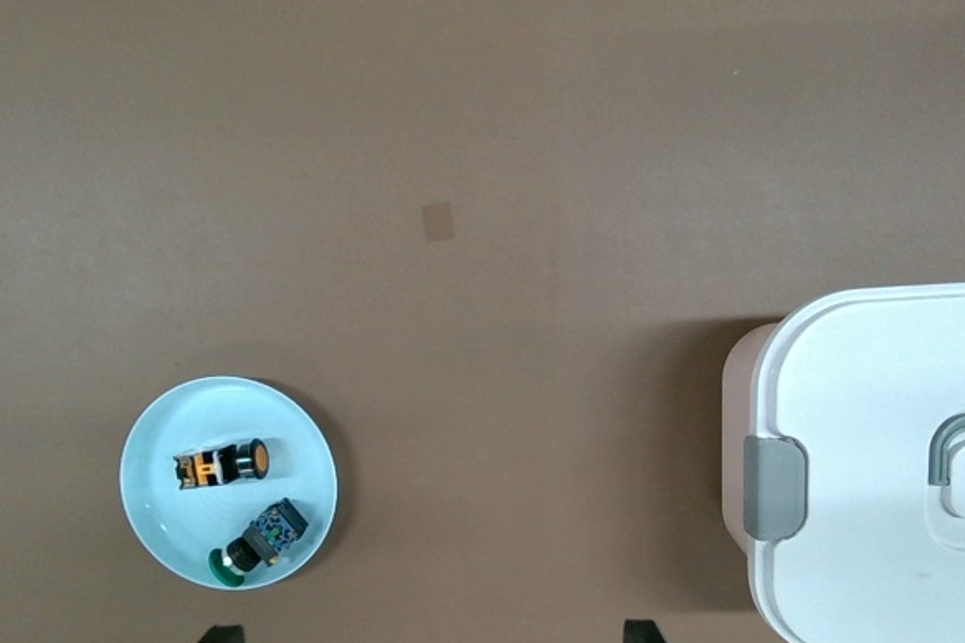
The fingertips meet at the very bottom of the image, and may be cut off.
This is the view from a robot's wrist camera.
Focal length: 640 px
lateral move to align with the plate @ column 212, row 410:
Left by 220 millimeters
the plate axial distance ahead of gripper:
386 millimeters
